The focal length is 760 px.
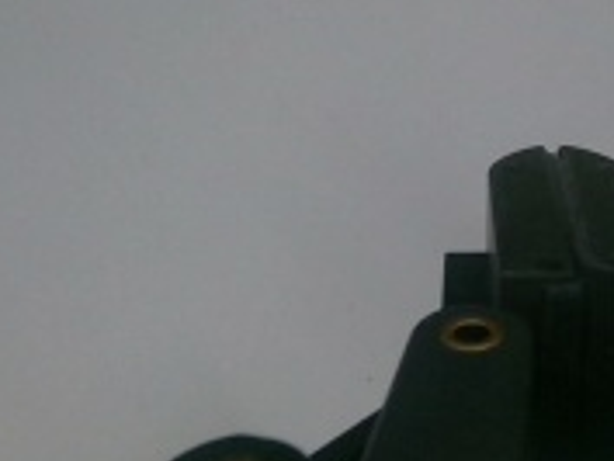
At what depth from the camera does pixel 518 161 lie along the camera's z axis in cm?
9.5

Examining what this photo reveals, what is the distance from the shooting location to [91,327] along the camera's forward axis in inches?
8.92

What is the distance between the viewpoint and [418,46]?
277 mm

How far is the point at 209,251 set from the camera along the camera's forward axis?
23.6 centimetres

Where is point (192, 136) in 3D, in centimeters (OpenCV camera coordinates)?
(-3.7, -3.2, 26.5)

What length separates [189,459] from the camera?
0.215ft

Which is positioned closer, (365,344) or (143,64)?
(365,344)

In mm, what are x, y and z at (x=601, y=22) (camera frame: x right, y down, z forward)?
(113, -80, 272)

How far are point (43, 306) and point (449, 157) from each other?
0.414ft

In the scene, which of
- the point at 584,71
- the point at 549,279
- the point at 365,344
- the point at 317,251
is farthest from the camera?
the point at 584,71

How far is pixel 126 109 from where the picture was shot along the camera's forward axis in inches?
10.93

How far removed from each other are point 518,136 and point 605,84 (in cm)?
4.2

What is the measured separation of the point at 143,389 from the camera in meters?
0.213

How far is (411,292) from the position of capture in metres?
0.216

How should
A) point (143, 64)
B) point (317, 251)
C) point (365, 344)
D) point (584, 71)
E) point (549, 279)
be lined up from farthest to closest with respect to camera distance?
point (143, 64), point (584, 71), point (317, 251), point (365, 344), point (549, 279)

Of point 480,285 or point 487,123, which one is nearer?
point 480,285

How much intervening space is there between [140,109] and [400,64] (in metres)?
0.092

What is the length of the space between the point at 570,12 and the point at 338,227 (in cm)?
13.3

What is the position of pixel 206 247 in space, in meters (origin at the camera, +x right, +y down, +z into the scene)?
(-0.028, 0.005, 0.237)

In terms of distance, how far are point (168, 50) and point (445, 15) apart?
0.346 feet

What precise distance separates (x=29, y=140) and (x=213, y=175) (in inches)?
2.60

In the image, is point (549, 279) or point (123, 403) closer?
point (549, 279)

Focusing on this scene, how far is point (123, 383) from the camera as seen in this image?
21.5cm
